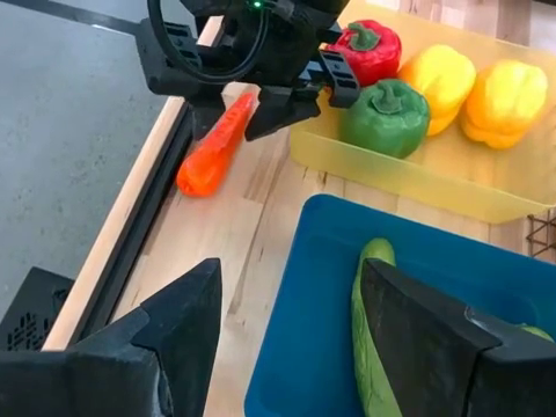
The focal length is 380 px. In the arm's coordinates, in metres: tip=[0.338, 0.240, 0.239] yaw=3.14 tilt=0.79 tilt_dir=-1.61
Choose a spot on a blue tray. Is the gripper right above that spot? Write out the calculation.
Blue tray: pixel (538, 294)
Where the gripper would land: (264, 345)
Error right in the image ≈ 0.262 m
Error up in the image ≈ 0.050 m
Image right, in the arm's axes = (cos(yaw), sin(yaw)) = (cos(3.14), sin(3.14)) = (-1.000, 0.002)
Image up, in the arm's axes = (-sin(yaw), cos(yaw)) = (-0.002, -1.000)
Move = error right × image right + error up × image up = 0.262 × (-1.000, 0.002) + 0.050 × (-0.002, -1.000) = (-0.262, -0.049) m
Target = tip + move = (0.338, 0.240) + (-0.262, -0.049) = (0.076, 0.191) m
Distance to move = √((-0.262)² + (-0.049)²) = 0.267 m
Lined up (within 0.02 m)? 0.267 ≥ 0.02, so no
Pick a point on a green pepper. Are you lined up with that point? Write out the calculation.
Green pepper: pixel (383, 127)
Where the gripper would land: (264, 345)
Error right in the image ≈ 0.111 m
Error up in the image ≈ 0.186 m
Image right, in the arm's axes = (cos(yaw), sin(yaw)) = (cos(3.14), sin(3.14)) = (-1.000, 0.002)
Image up, in the arm's axes = (-sin(yaw), cos(yaw)) = (-0.002, -1.000)
Move = error right × image right + error up × image up = 0.111 × (-1.000, 0.002) + 0.186 × (-0.002, -1.000) = (-0.111, -0.186) m
Target = tip + move = (0.338, 0.240) + (-0.111, -0.186) = (0.227, 0.054) m
Distance to move = √((-0.111)² + (-0.186)²) = 0.217 m
Lined up (within 0.02 m)? 0.217 ≥ 0.02, so no
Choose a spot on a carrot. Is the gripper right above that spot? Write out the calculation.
Carrot: pixel (203, 169)
Where the gripper would land: (264, 345)
Error right in the image ≈ -0.056 m
Error up in the image ≈ 0.162 m
Image right, in the arm's axes = (cos(yaw), sin(yaw)) = (cos(3.14), sin(3.14)) = (-1.000, 0.002)
Image up, in the arm's axes = (-sin(yaw), cos(yaw)) = (-0.002, -1.000)
Move = error right × image right + error up × image up = -0.056 × (-1.000, 0.002) + 0.162 × (-0.002, -1.000) = (0.056, -0.162) m
Target = tip + move = (0.338, 0.240) + (0.056, -0.162) = (0.394, 0.078) m
Distance to move = √(0.056² + (-0.162)²) = 0.171 m
Lined up (within 0.02 m)? 0.171 ≥ 0.02, so no
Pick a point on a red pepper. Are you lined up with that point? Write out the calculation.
Red pepper: pixel (367, 44)
Where the gripper would land: (264, 345)
Error right in the image ≈ 0.104 m
Error up in the image ≈ 0.279 m
Image right, in the arm's axes = (cos(yaw), sin(yaw)) = (cos(3.14), sin(3.14)) = (-1.000, 0.002)
Image up, in the arm's axes = (-sin(yaw), cos(yaw)) = (-0.002, -1.000)
Move = error right × image right + error up × image up = 0.104 × (-1.000, 0.002) + 0.279 × (-0.002, -1.000) = (-0.105, -0.279) m
Target = tip + move = (0.338, 0.240) + (-0.105, -0.279) = (0.233, -0.039) m
Distance to move = √((-0.105)² + (-0.279)²) = 0.298 m
Lined up (within 0.02 m)? 0.298 ≥ 0.02, so no
